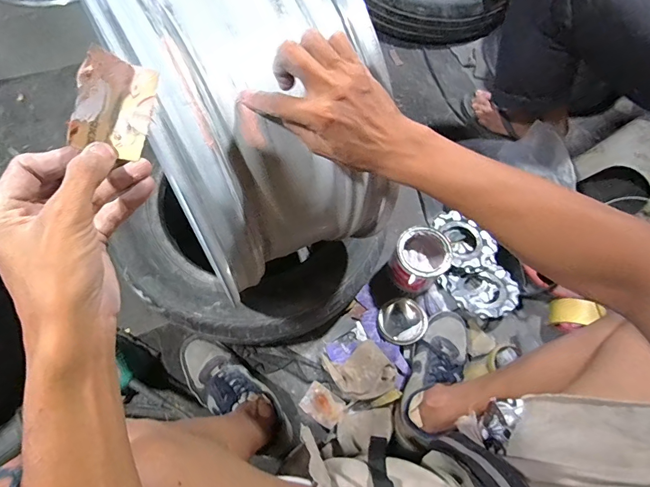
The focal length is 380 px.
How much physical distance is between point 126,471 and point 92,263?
0.135 m

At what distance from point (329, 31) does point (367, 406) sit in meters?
0.625

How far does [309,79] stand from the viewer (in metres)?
0.325

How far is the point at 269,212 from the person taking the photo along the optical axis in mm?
435

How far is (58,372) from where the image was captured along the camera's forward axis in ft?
0.671

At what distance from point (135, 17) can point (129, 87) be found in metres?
0.130

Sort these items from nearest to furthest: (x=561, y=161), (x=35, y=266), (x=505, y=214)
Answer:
(x=35, y=266) → (x=505, y=214) → (x=561, y=161)

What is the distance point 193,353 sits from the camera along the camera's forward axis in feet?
2.308

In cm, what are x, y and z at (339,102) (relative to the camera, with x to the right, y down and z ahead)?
(1.1, -12.1, 32.7)

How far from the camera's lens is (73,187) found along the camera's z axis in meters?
0.218

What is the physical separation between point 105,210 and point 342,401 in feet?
1.945

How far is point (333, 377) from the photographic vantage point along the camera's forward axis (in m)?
0.724

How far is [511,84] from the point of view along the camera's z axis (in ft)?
2.600

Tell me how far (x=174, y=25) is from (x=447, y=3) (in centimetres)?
83.0

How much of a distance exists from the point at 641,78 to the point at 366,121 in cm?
60.3

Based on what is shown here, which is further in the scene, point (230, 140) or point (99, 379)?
point (230, 140)

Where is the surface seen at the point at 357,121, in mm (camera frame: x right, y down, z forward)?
(27, -107, 336)

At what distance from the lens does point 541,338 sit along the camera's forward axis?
2.668ft

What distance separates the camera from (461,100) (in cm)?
101.6

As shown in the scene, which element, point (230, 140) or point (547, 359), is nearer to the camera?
point (230, 140)

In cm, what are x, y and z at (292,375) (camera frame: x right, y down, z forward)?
(-6.6, 25.9, 74.6)

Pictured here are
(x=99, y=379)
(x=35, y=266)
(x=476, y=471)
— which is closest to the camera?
(x=35, y=266)

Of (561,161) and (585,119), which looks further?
(585,119)
